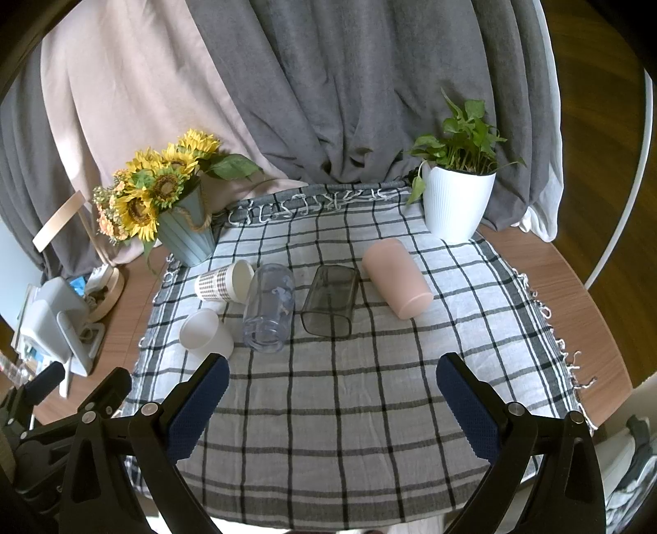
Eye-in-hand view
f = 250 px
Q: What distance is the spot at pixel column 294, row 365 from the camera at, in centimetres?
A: 32.5 cm
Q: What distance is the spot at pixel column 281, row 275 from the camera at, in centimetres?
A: 36.0 cm
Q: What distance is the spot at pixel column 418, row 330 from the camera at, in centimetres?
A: 33.5 cm
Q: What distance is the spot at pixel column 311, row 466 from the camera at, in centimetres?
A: 23.1 cm
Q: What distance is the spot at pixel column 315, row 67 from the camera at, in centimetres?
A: 34.2 cm
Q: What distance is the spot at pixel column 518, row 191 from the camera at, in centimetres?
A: 38.5 cm
